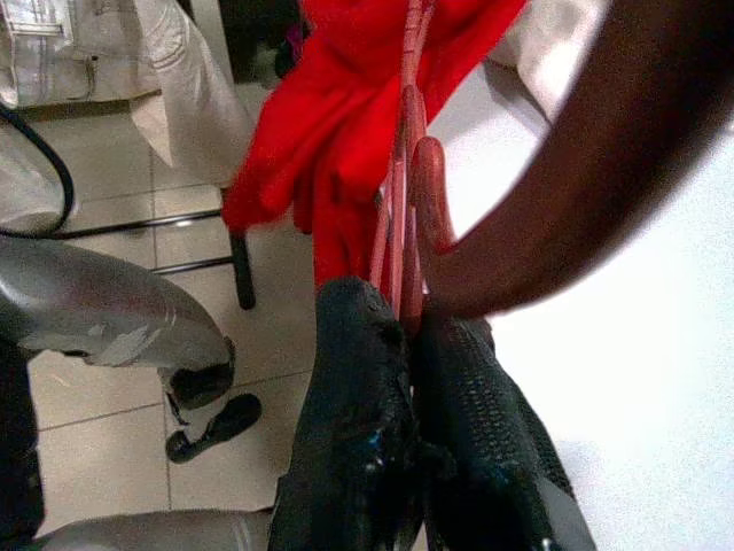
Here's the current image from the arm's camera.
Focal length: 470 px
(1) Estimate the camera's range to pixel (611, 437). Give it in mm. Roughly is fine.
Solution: about 223 millimeters
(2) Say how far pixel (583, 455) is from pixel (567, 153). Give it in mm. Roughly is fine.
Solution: about 200 millimeters
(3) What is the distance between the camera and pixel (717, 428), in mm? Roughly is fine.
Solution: about 232 millimeters
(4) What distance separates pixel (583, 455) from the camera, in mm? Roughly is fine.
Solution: about 217 millimeters
